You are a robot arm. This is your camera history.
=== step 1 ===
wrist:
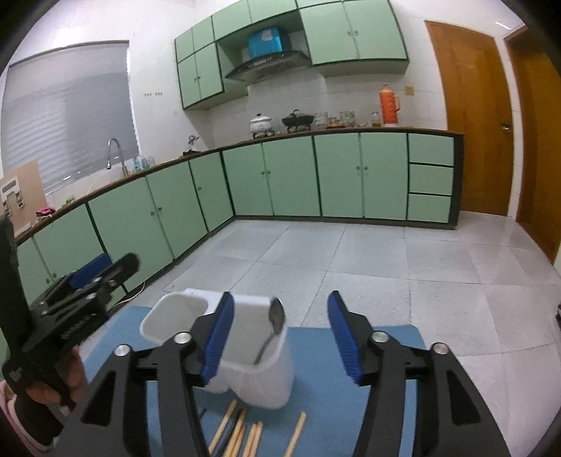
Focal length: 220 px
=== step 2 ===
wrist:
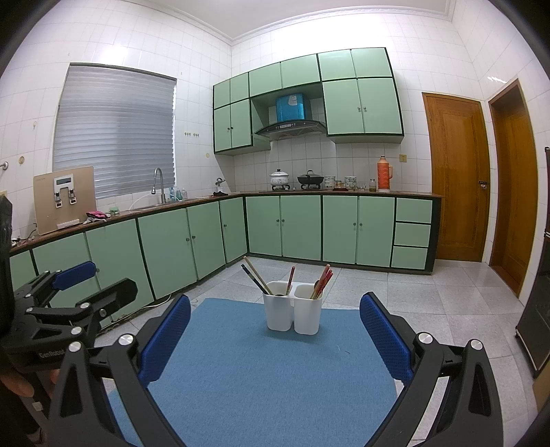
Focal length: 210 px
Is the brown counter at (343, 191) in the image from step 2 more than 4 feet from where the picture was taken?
Yes.
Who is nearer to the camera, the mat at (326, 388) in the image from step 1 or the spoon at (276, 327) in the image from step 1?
spoon
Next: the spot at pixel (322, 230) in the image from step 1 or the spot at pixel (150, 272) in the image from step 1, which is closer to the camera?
spot at pixel (150, 272) in the image from step 1
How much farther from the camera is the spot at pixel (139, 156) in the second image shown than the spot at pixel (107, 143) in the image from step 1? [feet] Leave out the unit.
1.2
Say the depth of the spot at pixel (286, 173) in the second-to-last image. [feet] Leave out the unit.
5.9
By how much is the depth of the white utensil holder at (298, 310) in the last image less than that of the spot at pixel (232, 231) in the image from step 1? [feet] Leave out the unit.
5.0
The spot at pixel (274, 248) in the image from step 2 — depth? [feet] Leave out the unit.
8.0
